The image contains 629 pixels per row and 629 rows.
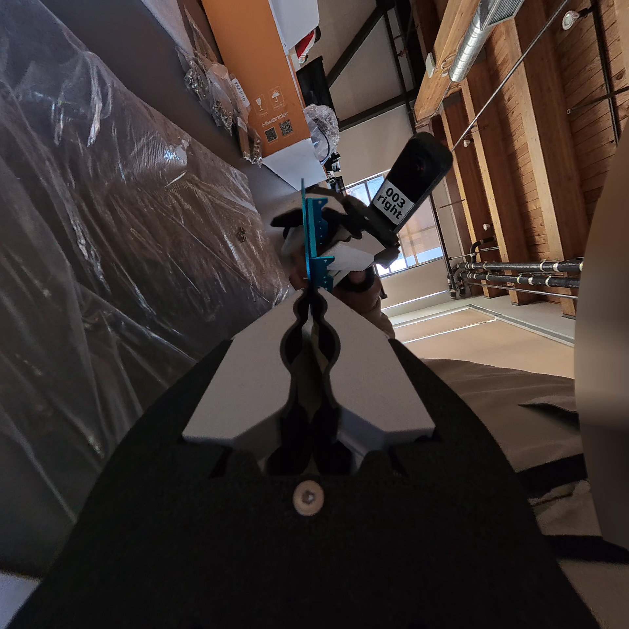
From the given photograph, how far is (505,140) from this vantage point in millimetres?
3993

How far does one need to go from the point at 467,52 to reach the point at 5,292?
16.210ft

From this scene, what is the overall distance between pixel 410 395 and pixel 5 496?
0.365 feet

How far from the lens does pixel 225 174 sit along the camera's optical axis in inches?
10.51

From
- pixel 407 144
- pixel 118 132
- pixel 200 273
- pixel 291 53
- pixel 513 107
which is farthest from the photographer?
pixel 513 107

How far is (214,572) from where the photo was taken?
0.041m

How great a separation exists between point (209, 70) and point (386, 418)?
0.370 meters

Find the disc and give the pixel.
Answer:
(308, 252)

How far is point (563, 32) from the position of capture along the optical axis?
2.693m

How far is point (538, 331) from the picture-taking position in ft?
11.017

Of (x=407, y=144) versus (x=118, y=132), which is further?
(x=407, y=144)

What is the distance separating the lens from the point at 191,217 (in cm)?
19.0

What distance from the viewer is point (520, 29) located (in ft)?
9.348

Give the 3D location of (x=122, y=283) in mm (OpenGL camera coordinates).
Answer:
(-88, 14, -120)

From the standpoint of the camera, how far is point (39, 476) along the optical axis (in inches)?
3.01

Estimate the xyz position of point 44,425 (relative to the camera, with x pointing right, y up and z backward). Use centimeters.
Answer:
(-8.2, -3.4, -8.0)

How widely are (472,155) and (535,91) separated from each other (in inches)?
86.59

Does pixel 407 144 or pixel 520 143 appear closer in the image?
pixel 407 144
